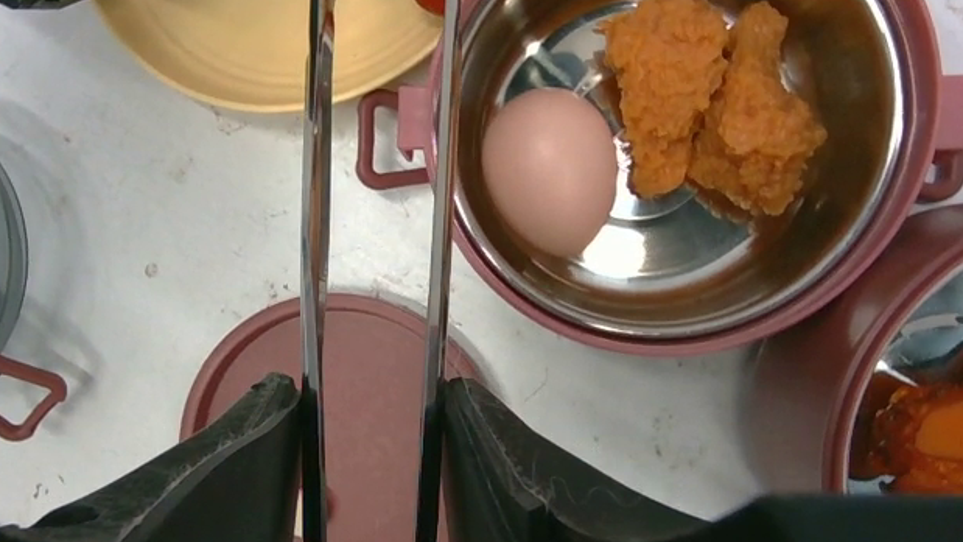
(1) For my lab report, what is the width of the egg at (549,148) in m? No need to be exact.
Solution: 0.05 meters
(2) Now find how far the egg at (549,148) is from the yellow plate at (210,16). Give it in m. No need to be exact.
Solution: 0.17 meters
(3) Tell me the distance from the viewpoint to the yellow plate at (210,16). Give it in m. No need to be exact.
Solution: 0.30 meters
